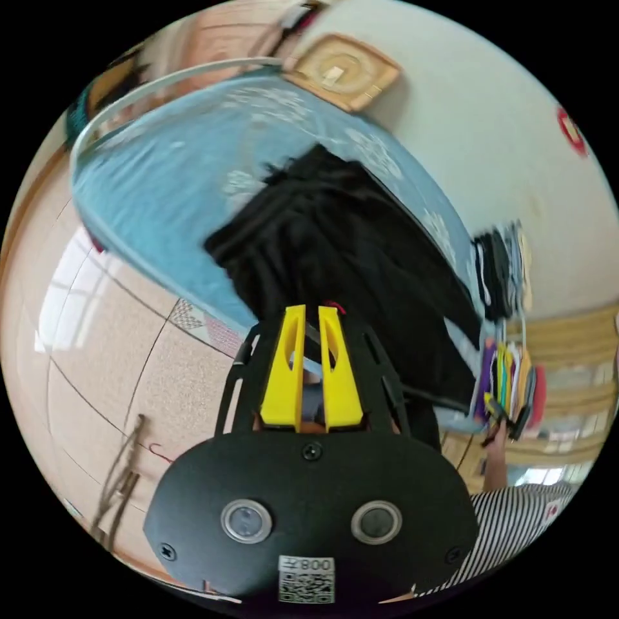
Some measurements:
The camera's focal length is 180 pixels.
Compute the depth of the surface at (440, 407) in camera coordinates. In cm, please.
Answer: Approx. 47.0 cm.
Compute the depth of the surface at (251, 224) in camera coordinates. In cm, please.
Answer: Approx. 27.6 cm.
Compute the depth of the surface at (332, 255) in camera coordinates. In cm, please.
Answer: Approx. 33.0 cm.
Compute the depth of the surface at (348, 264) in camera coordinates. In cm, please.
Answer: Approx. 34.9 cm.
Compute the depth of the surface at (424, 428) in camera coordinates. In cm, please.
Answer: Approx. 39.4 cm.
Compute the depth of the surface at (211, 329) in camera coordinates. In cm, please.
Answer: Approx. 78.0 cm.
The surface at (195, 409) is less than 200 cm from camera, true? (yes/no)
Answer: Yes.
